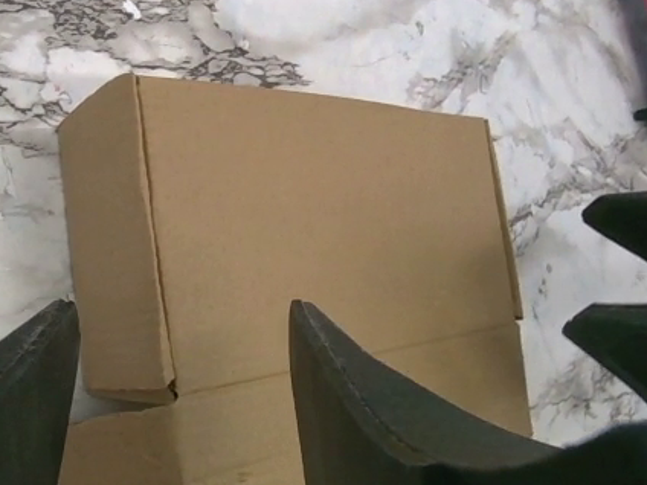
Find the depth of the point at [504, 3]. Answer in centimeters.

45.0 cm

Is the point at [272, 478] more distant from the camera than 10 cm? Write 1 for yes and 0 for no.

1

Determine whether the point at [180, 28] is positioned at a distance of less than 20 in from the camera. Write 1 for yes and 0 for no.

1

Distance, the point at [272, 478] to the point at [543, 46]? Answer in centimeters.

38.4 cm

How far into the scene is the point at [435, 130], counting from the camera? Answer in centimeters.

27.7 cm

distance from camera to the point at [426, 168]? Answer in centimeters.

26.9 cm

